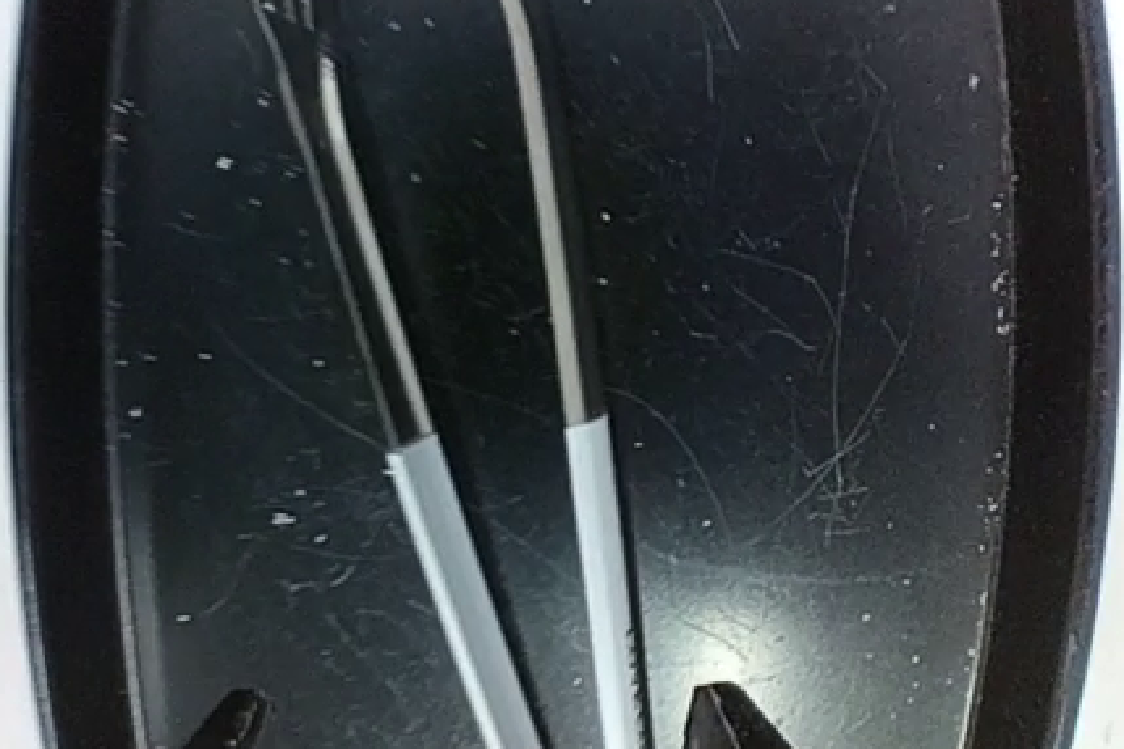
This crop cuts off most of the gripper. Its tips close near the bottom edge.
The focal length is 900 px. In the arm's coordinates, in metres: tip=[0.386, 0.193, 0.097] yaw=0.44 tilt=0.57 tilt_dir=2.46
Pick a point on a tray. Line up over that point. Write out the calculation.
Tray: pixel (928, 305)
Where the gripper would land: (604, 541)
Offset right in the image ≈ 0.068 m
Offset up in the image ≈ 0.049 m
Image right, in the arm's axes = (cos(yaw), sin(yaw)) = (cos(0.44), sin(0.44)) = (0.905, 0.426)
Image up, in the arm's axes = (-sin(yaw), cos(yaw)) = (-0.426, 0.905)
Move = offset right × image right + offset up × image up = 0.068 × (0.905, 0.426) + 0.049 × (-0.426, 0.905) = (0.041, 0.073) m
Goal = tip + move = (0.386, 0.193) + (0.041, 0.073) = (0.427, 0.266) m
Length of the move = √(0.041² + 0.073²) = 0.084 m
Lined up to begin with (within 0.02 m)? 0.084 ≥ 0.02, so no
